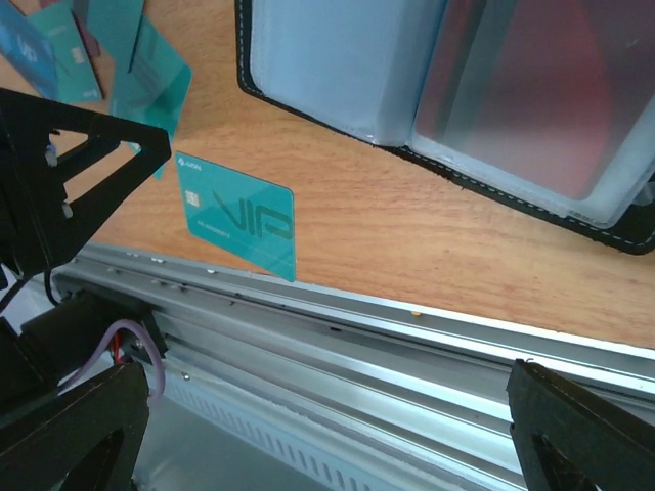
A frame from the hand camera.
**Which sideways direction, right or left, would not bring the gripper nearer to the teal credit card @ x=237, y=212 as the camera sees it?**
right

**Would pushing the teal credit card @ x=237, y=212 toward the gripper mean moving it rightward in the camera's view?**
yes

